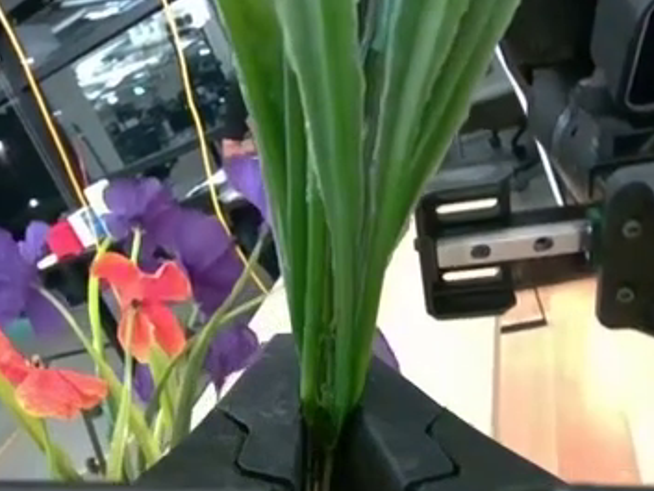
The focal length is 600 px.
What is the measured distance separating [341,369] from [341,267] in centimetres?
1.5

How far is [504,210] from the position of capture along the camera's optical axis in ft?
0.741

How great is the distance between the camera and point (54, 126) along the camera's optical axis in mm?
3406

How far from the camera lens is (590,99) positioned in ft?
0.822

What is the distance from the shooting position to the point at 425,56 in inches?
2.98

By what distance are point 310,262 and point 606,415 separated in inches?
17.90

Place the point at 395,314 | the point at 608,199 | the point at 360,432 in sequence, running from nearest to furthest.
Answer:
the point at 360,432 → the point at 608,199 → the point at 395,314

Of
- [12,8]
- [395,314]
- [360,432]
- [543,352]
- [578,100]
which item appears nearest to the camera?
[360,432]

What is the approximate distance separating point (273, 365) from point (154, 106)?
3554 millimetres

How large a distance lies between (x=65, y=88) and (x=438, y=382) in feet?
11.786

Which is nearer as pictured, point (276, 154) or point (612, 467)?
point (276, 154)

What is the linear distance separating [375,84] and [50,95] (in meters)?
3.794

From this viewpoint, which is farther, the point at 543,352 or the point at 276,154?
the point at 543,352

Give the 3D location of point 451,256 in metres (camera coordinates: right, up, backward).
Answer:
(0.044, -0.004, -0.229)

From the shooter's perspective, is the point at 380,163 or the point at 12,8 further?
the point at 12,8

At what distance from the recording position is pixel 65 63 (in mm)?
3343

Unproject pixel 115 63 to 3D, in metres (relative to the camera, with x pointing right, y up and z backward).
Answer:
(-1.226, 1.055, -3.356)

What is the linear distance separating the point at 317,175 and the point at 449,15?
25mm

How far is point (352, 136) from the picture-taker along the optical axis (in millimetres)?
75

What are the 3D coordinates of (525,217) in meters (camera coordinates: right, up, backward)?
(0.070, 0.010, -0.231)

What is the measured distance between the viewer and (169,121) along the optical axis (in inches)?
134.35

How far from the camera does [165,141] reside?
135.24 inches

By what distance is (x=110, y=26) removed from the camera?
330.6 cm
